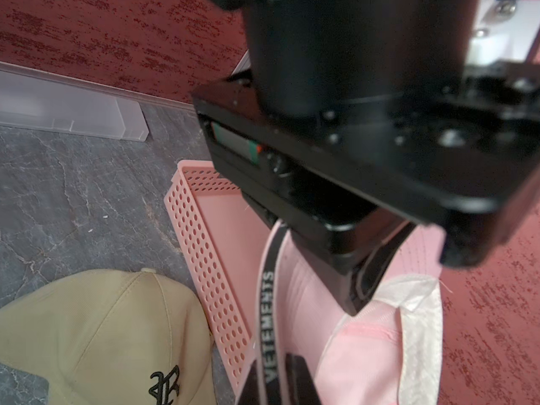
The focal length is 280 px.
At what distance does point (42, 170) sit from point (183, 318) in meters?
0.272

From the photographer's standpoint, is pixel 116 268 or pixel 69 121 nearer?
pixel 116 268

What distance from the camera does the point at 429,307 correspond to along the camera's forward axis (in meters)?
0.187

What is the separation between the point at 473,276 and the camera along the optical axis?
454mm

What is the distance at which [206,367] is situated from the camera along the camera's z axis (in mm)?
369

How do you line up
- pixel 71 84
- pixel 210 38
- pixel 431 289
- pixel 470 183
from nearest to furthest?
1. pixel 470 183
2. pixel 431 289
3. pixel 71 84
4. pixel 210 38

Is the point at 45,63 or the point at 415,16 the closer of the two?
the point at 415,16

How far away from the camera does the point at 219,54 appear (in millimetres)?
677

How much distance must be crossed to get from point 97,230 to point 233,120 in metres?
0.389

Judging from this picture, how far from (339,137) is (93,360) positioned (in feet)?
1.004

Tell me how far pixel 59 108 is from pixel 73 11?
0.169 meters

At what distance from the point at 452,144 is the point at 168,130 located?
594 millimetres

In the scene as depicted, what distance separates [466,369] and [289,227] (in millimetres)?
567

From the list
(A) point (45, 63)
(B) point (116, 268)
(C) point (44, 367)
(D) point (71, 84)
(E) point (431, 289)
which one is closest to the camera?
(E) point (431, 289)

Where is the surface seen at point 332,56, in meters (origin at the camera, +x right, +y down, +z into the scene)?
(0.012, -0.027, 0.057)

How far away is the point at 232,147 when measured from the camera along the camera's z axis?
89 mm

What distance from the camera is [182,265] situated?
44.7 centimetres

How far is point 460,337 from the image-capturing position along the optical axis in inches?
18.57

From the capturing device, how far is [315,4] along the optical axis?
0.173ft

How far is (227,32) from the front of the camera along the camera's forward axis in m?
0.638

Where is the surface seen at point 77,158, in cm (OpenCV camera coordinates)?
(-28.4, -6.1, 43.0)

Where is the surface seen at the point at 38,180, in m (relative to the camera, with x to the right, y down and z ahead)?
(-0.301, -0.026, 0.379)
